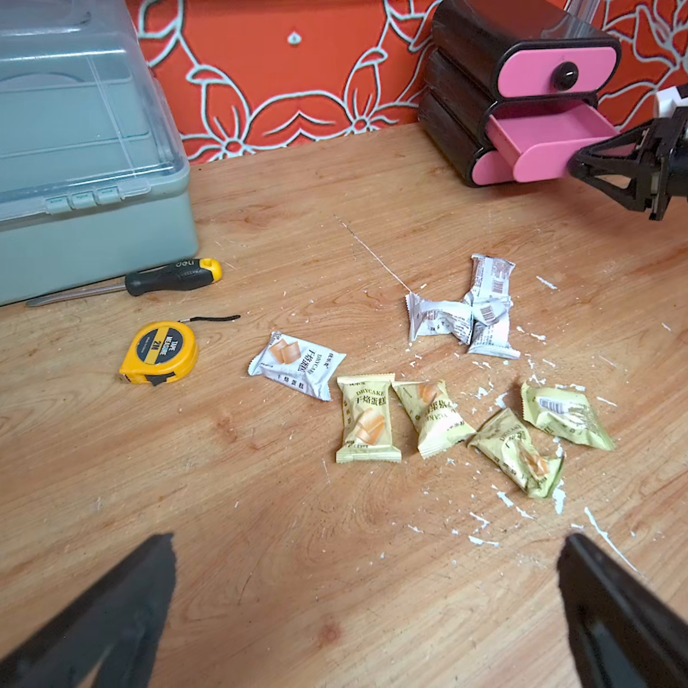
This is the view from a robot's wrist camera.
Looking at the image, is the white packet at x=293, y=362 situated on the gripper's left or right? left
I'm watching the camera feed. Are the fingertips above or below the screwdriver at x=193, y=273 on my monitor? below
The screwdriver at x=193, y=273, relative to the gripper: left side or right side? left
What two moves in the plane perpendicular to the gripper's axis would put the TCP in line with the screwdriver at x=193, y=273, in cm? left: 18.2 / down: 4.7
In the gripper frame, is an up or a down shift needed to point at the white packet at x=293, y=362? down
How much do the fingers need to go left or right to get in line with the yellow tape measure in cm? left: 18.2
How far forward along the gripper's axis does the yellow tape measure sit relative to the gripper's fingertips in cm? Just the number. 24.6
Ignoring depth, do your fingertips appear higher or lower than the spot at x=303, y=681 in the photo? higher
